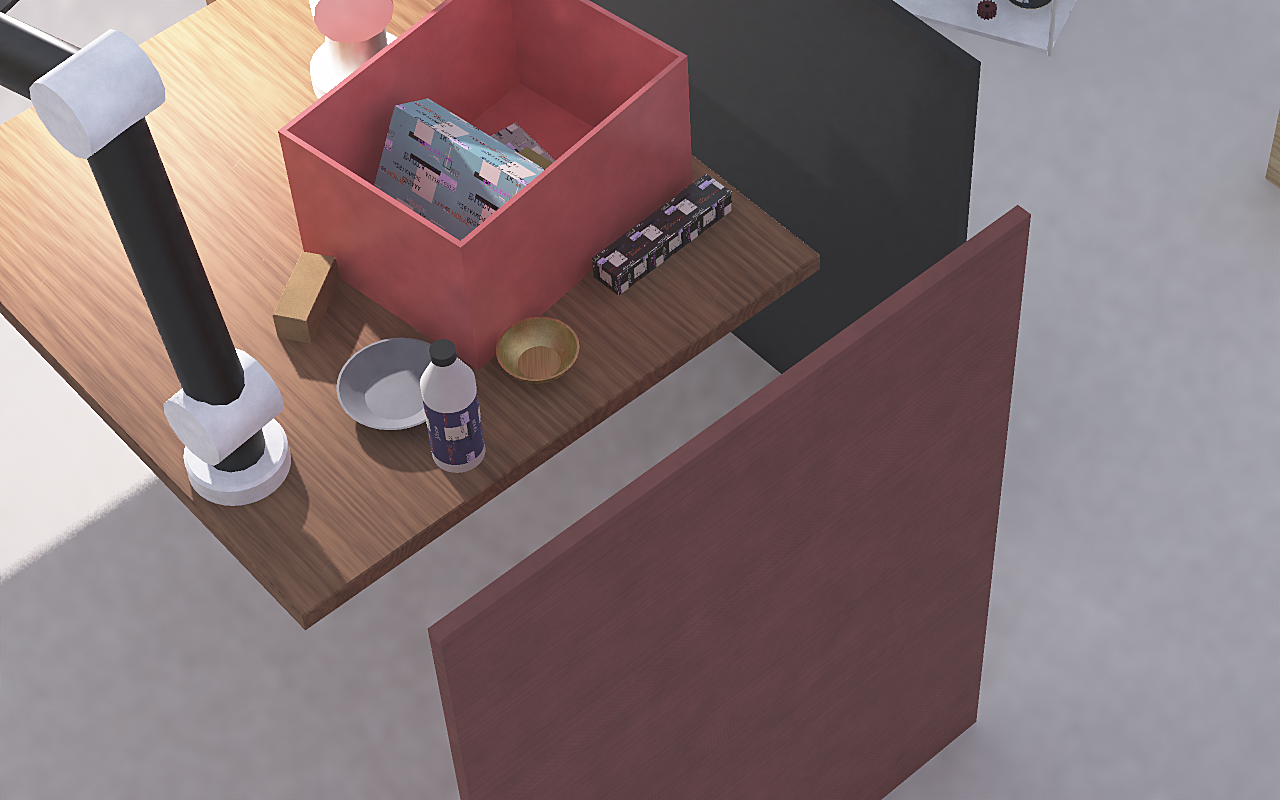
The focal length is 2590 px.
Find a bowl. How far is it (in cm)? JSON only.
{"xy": [537, 349], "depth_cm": 312.9}
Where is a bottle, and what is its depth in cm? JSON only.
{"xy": [452, 410], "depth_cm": 293.2}
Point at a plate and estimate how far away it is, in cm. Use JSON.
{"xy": [385, 384], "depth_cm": 310.5}
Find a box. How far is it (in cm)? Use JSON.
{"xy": [662, 234], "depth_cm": 319.5}
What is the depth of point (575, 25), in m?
3.24
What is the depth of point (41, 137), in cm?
340.1
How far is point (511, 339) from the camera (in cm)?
312.1
